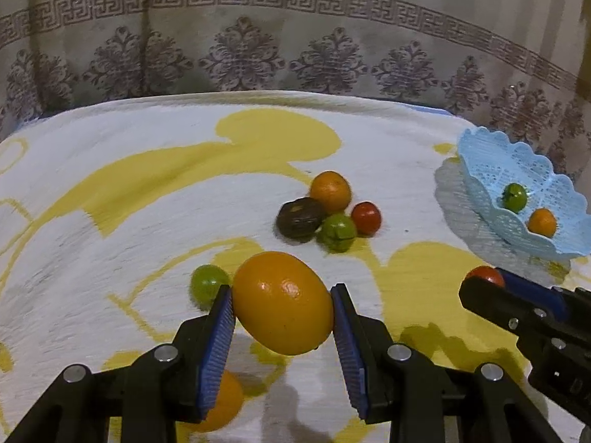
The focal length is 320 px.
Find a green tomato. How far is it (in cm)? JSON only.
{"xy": [514, 196], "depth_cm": 29.0}
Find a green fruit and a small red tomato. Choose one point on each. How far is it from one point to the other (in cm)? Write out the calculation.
Green fruit: at (207, 280), depth ≈ 19.5 cm
Small red tomato: at (366, 217), depth ≈ 25.9 cm
Offset in the image plane ≈ 12.5 cm
Depth offset = 25.9 - 19.5 = 6.4 cm
Total distance = sqrt(offset in the image plane^2 + depth offset^2) = sqrt(12.5^2 + 6.4^2) = 14.0 cm
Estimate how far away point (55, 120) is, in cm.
34.2
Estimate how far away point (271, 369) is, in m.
0.178
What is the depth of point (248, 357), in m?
0.182
